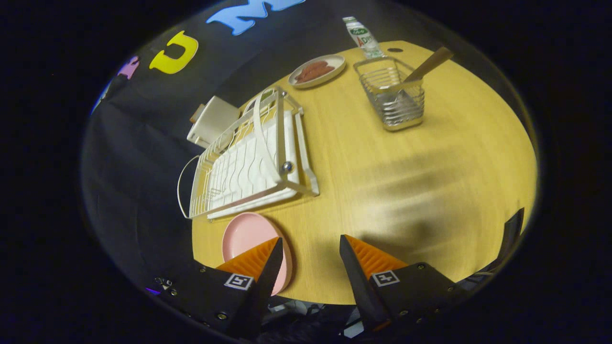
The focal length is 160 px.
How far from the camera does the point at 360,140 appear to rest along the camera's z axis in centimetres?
23.3

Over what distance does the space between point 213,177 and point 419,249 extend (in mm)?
570

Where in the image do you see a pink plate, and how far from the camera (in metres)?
(246, 234), 0.284 metres

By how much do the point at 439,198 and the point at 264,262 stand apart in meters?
0.198

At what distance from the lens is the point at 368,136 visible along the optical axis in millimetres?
227

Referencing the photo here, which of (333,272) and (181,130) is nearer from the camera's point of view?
(333,272)

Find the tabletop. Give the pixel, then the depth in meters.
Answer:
(406,182), 0.173 meters

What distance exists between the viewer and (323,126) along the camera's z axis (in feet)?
0.945

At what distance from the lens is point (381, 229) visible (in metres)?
0.172

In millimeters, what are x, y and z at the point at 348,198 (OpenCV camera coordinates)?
(53, 32, 212)

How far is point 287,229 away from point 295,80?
0.492m

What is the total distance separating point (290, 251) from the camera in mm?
233

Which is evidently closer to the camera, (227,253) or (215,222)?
(227,253)

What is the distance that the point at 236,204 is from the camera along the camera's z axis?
0.235m

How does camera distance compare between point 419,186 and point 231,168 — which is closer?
point 419,186

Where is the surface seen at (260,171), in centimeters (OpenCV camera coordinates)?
(-11.1, -1.8, 33.1)

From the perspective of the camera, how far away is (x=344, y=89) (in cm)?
29.7

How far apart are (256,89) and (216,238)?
2.290ft

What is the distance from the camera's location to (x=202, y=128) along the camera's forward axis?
396mm
